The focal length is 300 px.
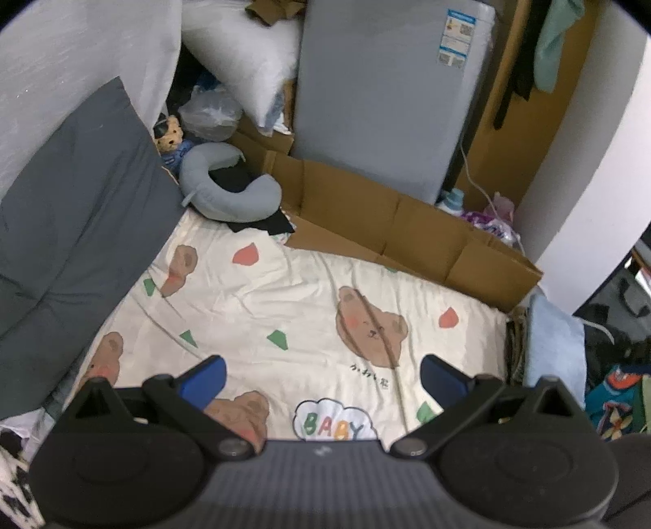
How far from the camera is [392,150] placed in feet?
2.511

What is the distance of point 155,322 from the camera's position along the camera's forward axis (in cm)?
70.2

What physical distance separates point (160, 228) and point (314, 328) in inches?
20.07

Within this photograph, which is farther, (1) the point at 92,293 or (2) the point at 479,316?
(2) the point at 479,316

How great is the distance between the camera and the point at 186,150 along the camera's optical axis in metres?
0.801

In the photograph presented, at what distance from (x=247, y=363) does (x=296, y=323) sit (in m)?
0.162

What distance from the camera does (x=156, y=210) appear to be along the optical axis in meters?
0.718

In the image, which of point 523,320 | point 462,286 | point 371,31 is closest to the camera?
point 371,31

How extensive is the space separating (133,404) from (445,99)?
0.808 meters

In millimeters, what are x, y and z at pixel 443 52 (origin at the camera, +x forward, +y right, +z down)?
(510, 279, -536)

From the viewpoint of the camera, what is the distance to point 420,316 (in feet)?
2.668

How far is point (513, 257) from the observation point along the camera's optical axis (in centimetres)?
72.8

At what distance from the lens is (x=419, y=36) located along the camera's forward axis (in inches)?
19.74

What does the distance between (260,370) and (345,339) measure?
0.226 meters

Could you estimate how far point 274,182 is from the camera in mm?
908

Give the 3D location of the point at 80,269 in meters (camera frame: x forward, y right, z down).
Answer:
(0.543, -0.583, -0.027)

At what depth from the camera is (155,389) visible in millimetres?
81

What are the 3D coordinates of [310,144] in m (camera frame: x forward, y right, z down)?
(0.858, -0.044, -0.419)

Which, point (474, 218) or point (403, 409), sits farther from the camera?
point (474, 218)

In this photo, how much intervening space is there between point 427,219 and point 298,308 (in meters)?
0.421

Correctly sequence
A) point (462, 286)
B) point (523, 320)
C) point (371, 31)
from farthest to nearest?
1. point (462, 286)
2. point (523, 320)
3. point (371, 31)

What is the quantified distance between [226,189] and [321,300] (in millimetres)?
428
